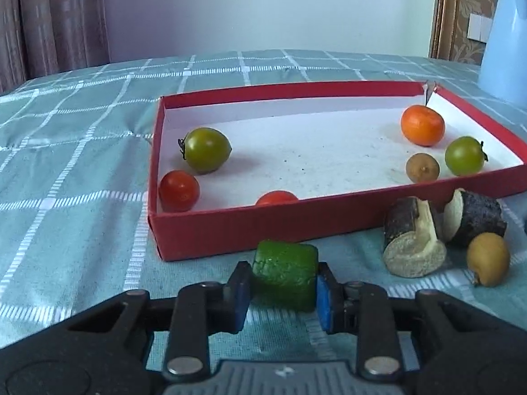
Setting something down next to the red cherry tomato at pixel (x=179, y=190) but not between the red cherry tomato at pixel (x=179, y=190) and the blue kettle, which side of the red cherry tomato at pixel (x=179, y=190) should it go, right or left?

Left

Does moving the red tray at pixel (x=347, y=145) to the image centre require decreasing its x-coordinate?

Yes

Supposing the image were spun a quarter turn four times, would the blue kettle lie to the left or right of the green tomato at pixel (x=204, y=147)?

Right

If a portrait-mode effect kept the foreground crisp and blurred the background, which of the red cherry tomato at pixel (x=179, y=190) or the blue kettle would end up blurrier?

The blue kettle

